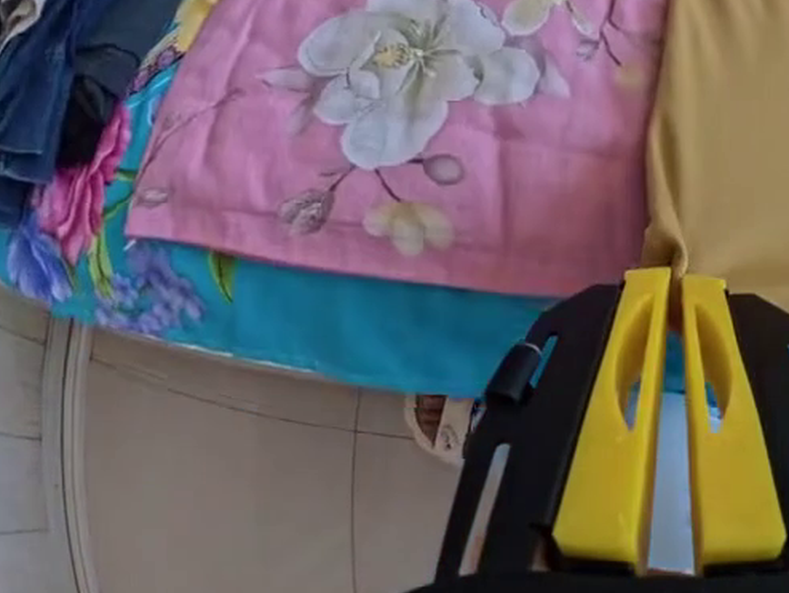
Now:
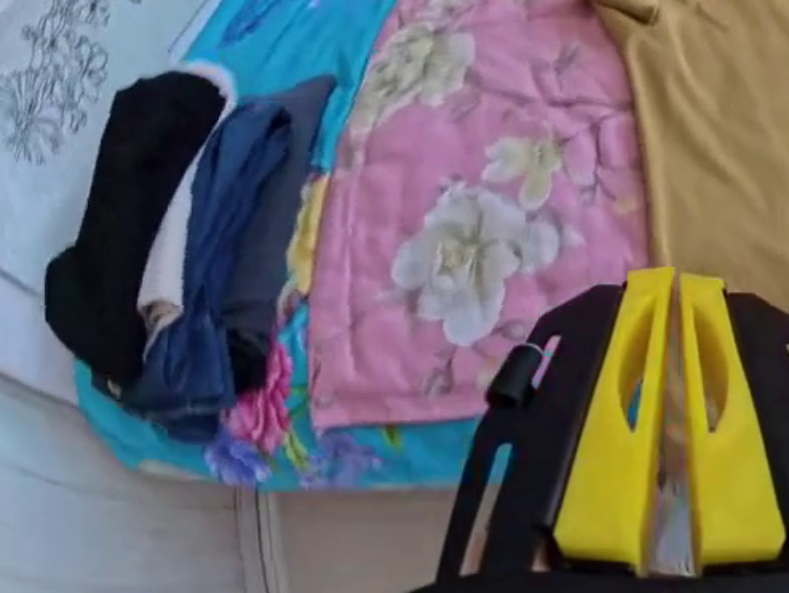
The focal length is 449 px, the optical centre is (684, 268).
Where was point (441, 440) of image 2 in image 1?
[285, 295]
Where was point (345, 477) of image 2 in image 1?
[151, 321]
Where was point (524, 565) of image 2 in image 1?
on the gripper
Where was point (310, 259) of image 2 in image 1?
[204, 14]
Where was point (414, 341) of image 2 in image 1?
[297, 146]
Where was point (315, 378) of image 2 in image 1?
[149, 164]
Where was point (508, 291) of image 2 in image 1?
[451, 117]
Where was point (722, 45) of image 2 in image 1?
out of view
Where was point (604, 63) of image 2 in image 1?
out of view
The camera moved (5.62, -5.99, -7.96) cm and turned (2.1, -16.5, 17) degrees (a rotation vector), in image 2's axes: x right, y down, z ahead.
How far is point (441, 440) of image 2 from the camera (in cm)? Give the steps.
Same point in image 1: (285, 295)
Lens distortion: too large to triangulate
Estimated depth ≈ 32.0 cm
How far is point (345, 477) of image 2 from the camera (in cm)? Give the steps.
Same point in image 1: (151, 321)
Lens distortion: too large to triangulate
Estimated depth ≈ 33.0 cm
